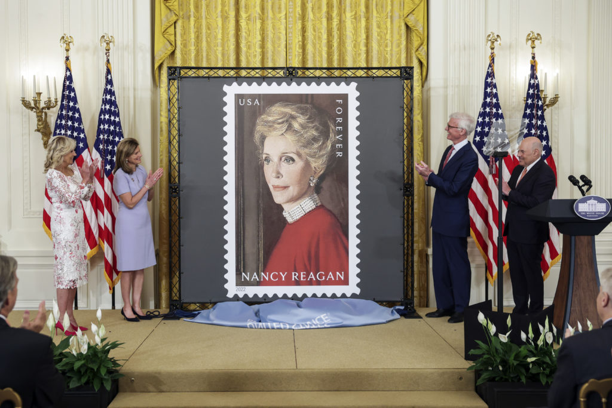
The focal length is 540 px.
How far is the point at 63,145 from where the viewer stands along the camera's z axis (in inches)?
170

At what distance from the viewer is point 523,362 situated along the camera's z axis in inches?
133

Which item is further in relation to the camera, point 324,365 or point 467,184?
point 467,184

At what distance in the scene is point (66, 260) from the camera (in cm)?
440

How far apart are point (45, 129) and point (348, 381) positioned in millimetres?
3898

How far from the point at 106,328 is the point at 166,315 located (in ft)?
1.96

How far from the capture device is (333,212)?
527 centimetres

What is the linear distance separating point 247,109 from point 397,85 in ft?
4.82

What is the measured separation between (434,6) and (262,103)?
216cm

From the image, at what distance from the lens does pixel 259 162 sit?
5.23 meters

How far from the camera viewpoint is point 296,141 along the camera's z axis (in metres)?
5.21

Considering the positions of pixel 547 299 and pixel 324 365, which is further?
pixel 547 299

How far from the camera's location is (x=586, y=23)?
578cm

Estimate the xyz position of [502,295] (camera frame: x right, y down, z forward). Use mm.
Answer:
(1423, 663, 3934)

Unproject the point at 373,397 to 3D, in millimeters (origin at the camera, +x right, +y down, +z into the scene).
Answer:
(447, 1276, 3578)

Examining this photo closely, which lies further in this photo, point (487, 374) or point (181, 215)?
point (181, 215)

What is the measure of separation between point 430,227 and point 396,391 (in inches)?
96.9

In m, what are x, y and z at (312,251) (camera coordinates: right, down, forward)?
(0.06, 0.46, 5.28)

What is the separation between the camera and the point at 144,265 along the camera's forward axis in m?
5.05

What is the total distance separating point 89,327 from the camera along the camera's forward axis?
15.7ft

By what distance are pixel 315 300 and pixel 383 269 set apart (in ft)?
2.36
